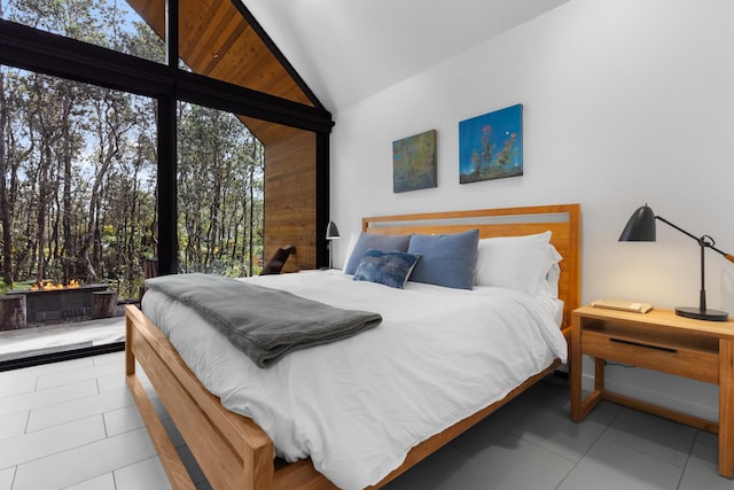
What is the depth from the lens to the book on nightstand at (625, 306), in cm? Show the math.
Edges: (592, 302), (652, 309)
Real span across the line of sight ≈ 32.8 cm
Span in pixels = √((652 − 592)² + (309 − 302)²) = 60 px
Focal length ≈ 360 px
Depth = focal length × real span / span in pixels = 360 × 32.8 / 60 = 196.8 cm
